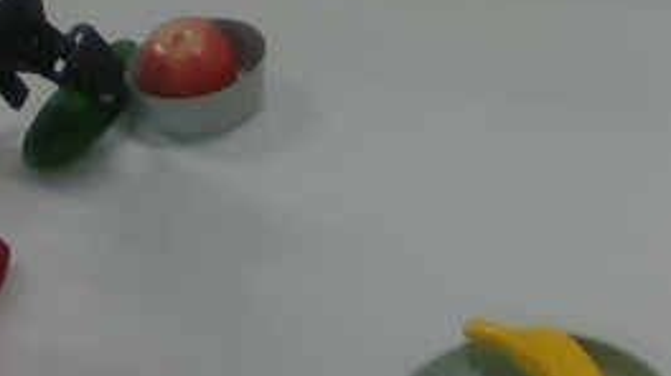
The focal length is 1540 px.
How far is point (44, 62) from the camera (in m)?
1.189
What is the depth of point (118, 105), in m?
1.233
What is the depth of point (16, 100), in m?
1.275
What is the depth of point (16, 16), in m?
1.141
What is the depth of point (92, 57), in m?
1.178
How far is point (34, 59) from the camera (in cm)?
118.7
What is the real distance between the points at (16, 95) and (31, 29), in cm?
13.4
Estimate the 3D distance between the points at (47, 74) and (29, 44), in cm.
3.3
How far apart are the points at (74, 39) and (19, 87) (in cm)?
13.8
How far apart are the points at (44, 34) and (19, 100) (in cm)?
12.8
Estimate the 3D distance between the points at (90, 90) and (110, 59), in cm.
3.1
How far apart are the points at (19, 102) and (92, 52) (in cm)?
13.1
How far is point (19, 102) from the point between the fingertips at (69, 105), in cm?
4.5
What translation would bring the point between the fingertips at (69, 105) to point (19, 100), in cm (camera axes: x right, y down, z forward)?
-4.4, -0.4, 1.0
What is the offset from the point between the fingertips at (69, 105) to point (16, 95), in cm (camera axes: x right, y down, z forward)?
-4.5, -0.8, 0.7
